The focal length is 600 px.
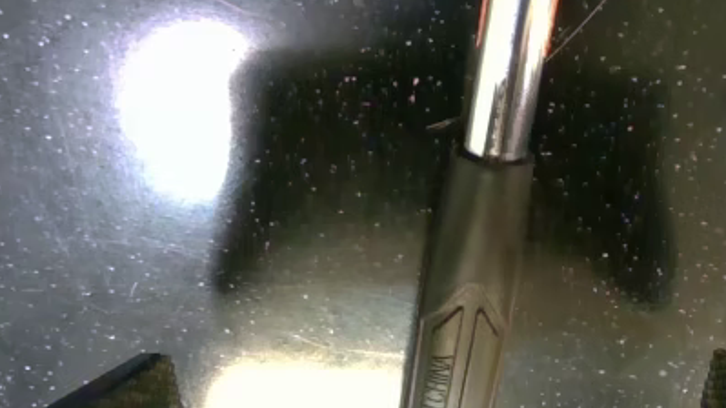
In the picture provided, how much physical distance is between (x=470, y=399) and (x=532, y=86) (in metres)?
0.054

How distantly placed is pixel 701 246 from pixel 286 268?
0.237ft

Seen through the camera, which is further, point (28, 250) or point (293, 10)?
point (28, 250)

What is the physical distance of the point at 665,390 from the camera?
0.109 meters

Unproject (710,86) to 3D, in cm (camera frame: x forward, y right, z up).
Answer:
(8.5, 5.4, 1.8)

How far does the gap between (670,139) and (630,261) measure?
2.3 centimetres

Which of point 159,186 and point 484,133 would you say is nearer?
point 484,133

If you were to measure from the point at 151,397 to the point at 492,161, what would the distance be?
0.061 m

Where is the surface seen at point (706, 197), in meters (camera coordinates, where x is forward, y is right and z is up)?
(0.092, 0.057, 0.001)

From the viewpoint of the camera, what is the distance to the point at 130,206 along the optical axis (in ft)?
0.351

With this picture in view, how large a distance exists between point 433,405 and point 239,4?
0.072 metres

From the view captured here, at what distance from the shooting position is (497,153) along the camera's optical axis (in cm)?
8.2

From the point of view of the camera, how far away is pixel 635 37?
8.4 cm

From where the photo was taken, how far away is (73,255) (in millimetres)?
112

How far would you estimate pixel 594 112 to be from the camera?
9.0 centimetres

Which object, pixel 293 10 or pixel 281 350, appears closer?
pixel 293 10

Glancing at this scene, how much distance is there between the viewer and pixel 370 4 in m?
0.088

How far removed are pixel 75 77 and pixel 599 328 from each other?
0.098 m

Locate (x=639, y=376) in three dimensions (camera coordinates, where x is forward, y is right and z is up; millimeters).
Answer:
(108, 52, -33)

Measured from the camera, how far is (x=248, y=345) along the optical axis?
0.116 m

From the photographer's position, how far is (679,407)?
110 mm
